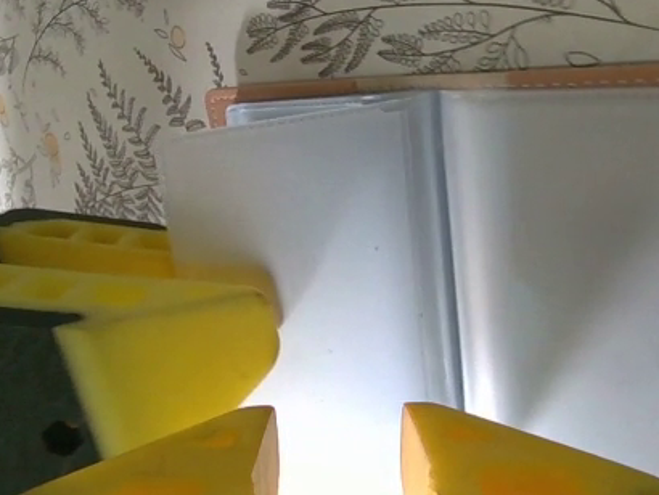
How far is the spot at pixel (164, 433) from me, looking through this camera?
The depth is 10.9 cm.
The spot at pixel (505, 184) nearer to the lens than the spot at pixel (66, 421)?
No
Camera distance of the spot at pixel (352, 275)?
I'd estimate 13.3 cm.
